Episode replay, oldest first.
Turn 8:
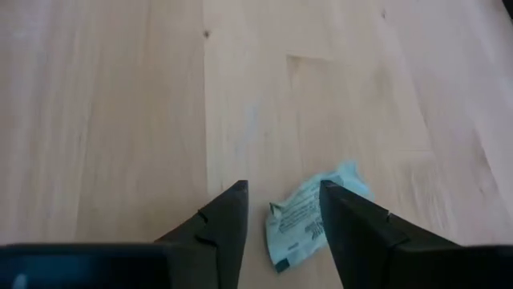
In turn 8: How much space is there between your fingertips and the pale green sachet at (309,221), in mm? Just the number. 24
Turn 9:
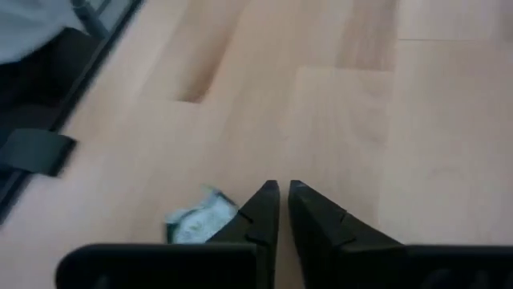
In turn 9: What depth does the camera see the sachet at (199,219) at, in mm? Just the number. 109
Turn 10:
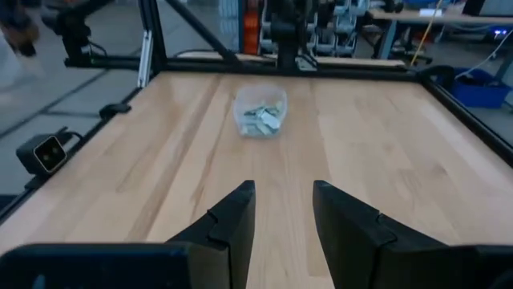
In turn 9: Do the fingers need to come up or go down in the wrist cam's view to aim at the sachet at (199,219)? down
